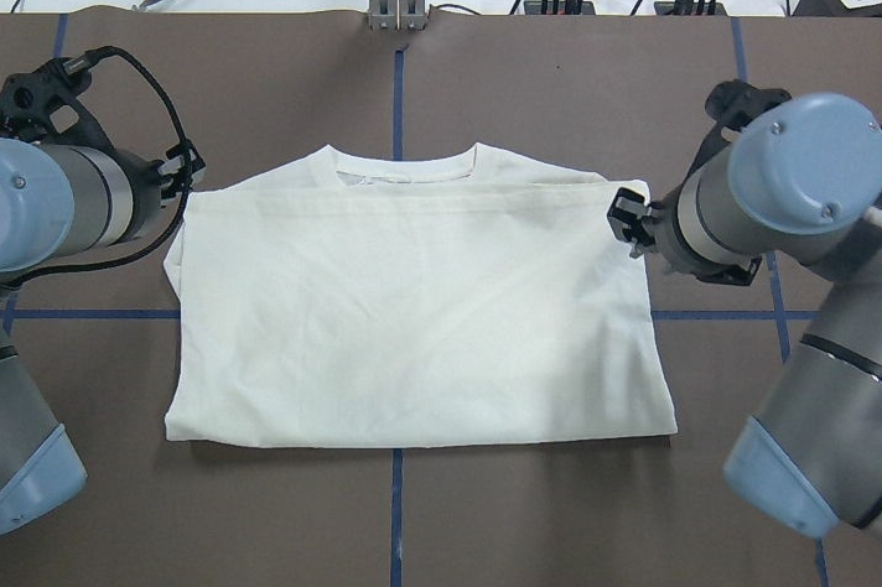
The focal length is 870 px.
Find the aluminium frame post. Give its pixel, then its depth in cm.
(397, 1), 99.3 cm
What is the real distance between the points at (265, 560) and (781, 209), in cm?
53.3
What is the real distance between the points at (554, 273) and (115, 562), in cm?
51.5
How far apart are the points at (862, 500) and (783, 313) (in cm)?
42.2
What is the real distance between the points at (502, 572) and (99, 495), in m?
0.389
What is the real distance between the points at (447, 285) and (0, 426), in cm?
47.5
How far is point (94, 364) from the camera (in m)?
0.878
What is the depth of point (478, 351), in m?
0.863
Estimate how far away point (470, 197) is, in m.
0.941
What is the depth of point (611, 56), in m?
1.025
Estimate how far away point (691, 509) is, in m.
0.829
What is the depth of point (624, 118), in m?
0.989
